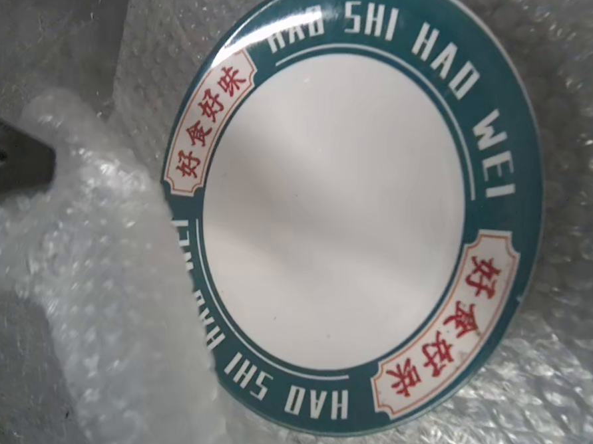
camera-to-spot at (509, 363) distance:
16cm.
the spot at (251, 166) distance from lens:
23cm.
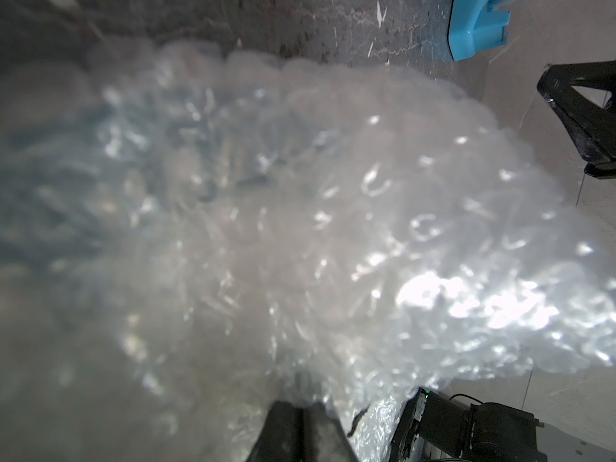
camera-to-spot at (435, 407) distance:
39cm.
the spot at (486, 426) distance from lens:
35cm.
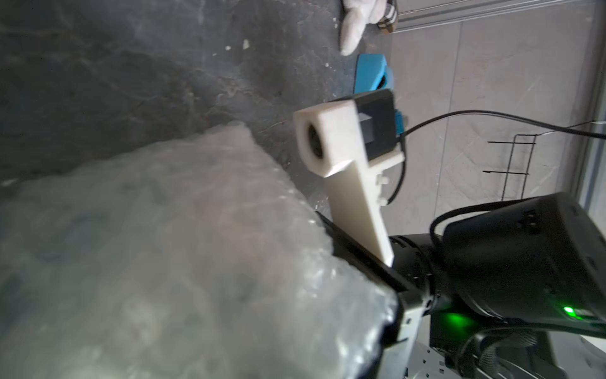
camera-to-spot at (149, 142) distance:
9cm.
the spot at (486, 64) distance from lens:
63cm.
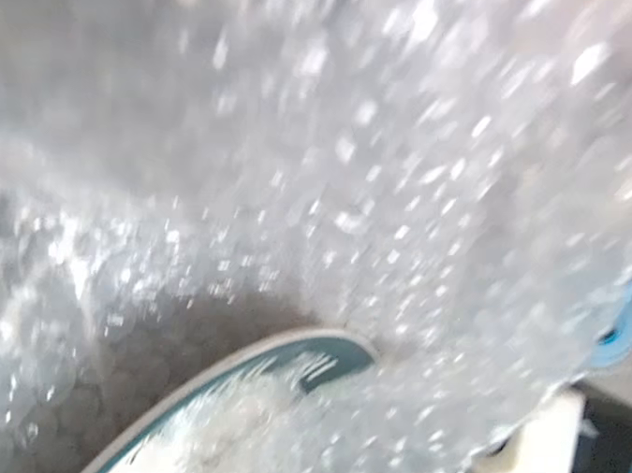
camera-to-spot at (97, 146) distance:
11cm.
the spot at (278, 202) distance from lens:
15cm.
